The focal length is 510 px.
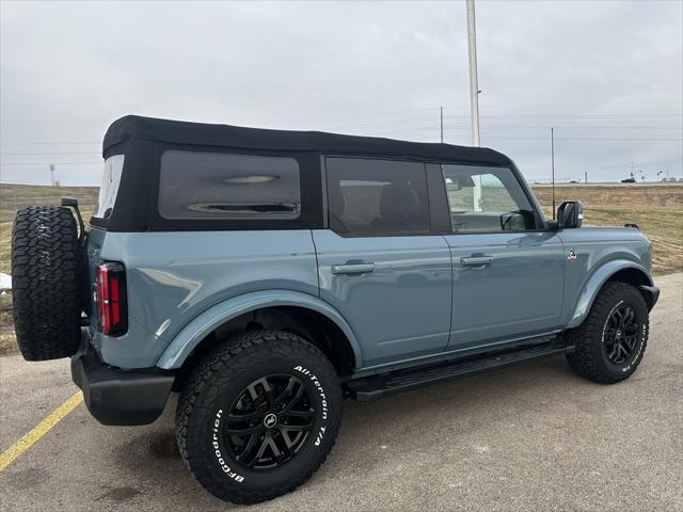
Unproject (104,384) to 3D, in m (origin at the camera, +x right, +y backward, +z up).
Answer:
(-1.09, -2.35, -0.59)

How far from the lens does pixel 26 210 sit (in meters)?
2.73

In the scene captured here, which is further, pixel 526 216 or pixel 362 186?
pixel 526 216

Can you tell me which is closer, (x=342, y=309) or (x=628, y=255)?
(x=342, y=309)

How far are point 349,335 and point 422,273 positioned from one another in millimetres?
599

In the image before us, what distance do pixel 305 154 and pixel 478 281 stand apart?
1389mm

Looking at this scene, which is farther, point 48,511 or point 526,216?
point 526,216

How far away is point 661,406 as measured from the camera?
3664 mm

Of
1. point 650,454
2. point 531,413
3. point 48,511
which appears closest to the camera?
point 48,511

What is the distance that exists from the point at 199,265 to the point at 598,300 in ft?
10.3

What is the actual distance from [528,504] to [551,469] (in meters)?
0.40

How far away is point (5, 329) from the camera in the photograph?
5688 mm

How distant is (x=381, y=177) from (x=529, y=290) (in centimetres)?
136

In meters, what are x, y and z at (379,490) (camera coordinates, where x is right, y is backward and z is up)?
(0.20, -2.68, -1.22)

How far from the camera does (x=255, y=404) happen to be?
2.58 metres

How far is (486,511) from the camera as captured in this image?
248 centimetres

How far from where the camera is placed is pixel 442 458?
3.00m

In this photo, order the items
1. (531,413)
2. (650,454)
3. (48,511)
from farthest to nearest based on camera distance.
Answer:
(531,413)
(650,454)
(48,511)

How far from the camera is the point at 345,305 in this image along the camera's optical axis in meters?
2.84

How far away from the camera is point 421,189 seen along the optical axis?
3316mm

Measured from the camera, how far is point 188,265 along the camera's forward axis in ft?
7.95

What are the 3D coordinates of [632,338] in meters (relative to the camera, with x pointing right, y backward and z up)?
(2.39, -4.21, -0.68)

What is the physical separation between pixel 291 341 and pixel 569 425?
2031 mm
